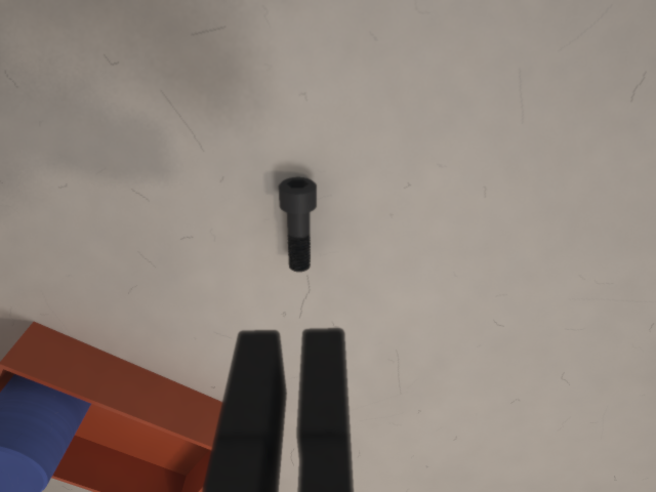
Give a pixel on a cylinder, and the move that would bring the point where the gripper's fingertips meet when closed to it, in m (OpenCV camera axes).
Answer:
[35, 433], offset (-0.122, 0.055, 0.093)

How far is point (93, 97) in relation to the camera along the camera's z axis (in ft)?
0.57

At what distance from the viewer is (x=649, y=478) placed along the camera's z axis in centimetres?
30.3

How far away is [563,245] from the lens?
0.21m

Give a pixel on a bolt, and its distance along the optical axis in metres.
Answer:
[298,218], 0.187 metres

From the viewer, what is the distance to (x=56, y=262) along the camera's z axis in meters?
0.21

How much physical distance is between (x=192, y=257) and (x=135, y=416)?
0.09 meters

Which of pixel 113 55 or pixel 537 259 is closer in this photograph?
pixel 113 55

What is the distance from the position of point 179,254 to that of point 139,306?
0.133ft

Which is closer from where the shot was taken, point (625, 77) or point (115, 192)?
point (625, 77)

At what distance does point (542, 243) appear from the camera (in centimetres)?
20.6

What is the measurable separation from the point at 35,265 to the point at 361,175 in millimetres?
159

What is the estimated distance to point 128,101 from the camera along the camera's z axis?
175 millimetres

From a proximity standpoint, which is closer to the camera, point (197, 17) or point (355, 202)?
point (197, 17)

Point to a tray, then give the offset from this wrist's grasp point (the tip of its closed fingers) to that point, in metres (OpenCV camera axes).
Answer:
(110, 436), offset (-0.126, 0.088, 0.171)

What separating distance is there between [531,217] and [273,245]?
0.12 meters

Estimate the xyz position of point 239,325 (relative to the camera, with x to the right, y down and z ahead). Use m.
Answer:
(-0.046, 0.041, 0.235)

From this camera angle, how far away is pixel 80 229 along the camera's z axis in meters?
0.20

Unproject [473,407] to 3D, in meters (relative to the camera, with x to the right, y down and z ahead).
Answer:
(0.085, 0.094, 0.267)

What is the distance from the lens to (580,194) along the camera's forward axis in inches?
7.60
